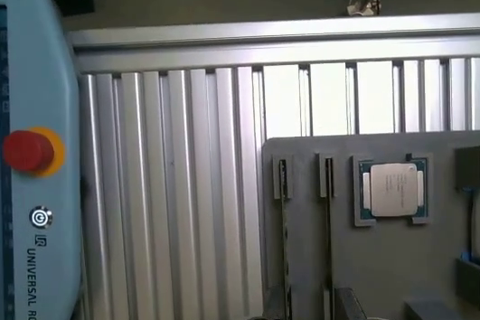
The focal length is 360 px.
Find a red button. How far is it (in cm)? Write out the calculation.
Position in the image: (28, 151)
Edge pixels: (28, 131), (28, 171)
Size in the image = 171 - 131 = 40 px
Physical size ≈ 2.8 cm
Distance from the camera = focal length × physical size / size in the image = 360 × 2.8 / 40 = 25.2 cm
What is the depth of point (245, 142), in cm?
30.4
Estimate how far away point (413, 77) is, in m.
0.301
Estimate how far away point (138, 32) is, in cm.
29.5
